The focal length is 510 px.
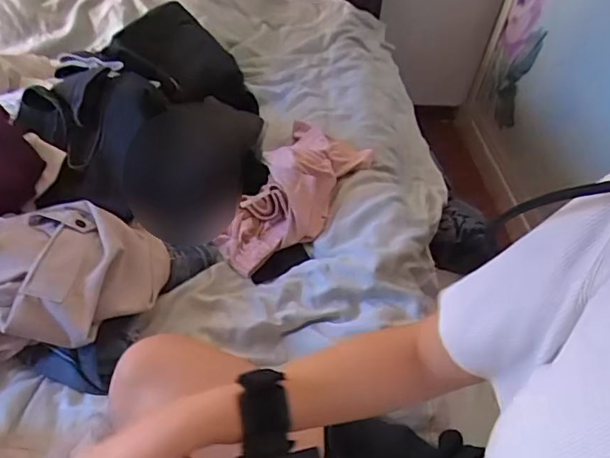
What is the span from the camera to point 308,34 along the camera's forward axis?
1.397 m

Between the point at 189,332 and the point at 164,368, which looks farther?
the point at 189,332

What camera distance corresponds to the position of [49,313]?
57.1 cm

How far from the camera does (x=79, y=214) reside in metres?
0.715

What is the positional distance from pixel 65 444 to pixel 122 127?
48.5cm

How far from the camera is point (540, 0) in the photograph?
1910 millimetres

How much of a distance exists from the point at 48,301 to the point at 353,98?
727 millimetres

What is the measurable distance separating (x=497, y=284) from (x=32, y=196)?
2.281 ft

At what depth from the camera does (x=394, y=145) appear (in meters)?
1.016

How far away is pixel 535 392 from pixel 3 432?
0.535m

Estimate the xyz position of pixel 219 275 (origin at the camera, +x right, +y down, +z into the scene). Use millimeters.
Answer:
(-124, 67, 734)

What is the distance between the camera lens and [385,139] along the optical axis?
3.300 feet

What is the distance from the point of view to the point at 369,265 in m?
0.724

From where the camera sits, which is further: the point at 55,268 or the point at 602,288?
the point at 55,268

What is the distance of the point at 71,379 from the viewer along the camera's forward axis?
59.9 cm

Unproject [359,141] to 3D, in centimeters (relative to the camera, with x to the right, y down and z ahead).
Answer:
(9.9, -15.8, 95.7)

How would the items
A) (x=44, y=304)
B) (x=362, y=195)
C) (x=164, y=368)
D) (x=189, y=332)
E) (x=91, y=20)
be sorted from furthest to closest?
(x=91, y=20)
(x=362, y=195)
(x=189, y=332)
(x=44, y=304)
(x=164, y=368)

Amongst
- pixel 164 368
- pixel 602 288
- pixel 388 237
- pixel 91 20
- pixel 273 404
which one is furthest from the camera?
pixel 91 20

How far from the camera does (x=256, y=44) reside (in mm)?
1298

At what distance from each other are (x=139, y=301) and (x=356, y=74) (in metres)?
0.776

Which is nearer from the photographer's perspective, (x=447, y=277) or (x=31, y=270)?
(x=31, y=270)

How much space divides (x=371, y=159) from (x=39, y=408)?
2.103ft

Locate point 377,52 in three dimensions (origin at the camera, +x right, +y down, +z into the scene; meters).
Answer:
(0.201, -0.489, 1.470)
